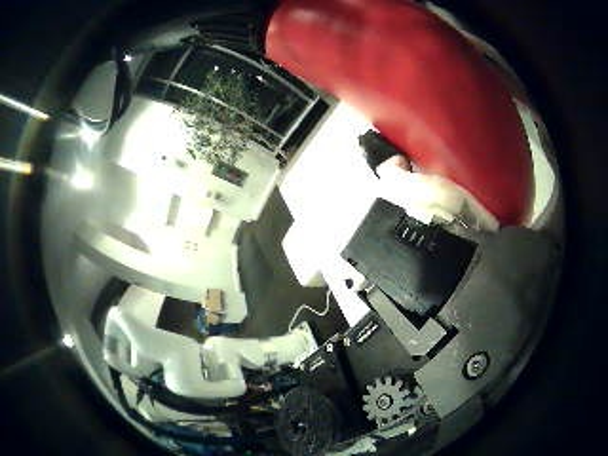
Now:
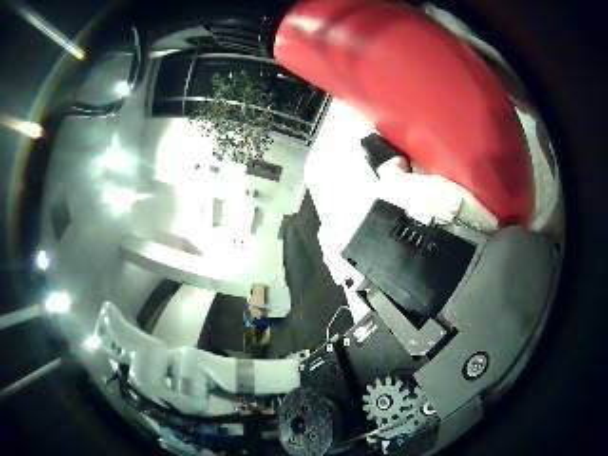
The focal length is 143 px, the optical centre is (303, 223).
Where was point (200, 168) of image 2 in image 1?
[166, 160]
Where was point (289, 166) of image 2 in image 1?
[256, 174]
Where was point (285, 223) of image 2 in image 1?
[241, 229]
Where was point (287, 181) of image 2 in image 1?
[251, 188]
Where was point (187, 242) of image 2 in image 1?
[138, 238]
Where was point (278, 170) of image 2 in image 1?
[244, 175]
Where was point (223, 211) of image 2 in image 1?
[178, 210]
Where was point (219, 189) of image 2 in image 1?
[182, 185]
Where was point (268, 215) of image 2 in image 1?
[226, 219]
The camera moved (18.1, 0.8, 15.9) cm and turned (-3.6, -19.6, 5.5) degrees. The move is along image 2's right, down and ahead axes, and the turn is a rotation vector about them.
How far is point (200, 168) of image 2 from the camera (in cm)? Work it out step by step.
In image 1: (166, 160)
Lens distortion: too large to triangulate
Depth ≈ 258.4 cm
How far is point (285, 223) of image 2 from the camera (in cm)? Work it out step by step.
In image 1: (241, 229)
Lens distortion: small
Corrected for the turn = (241, 229) rotated by (3.6, 19.6, -5.5) degrees = (294, 223)
Disparity in x = 294 - 285 = 9 px, too small to triangulate
Depth ≈ 408.4 cm
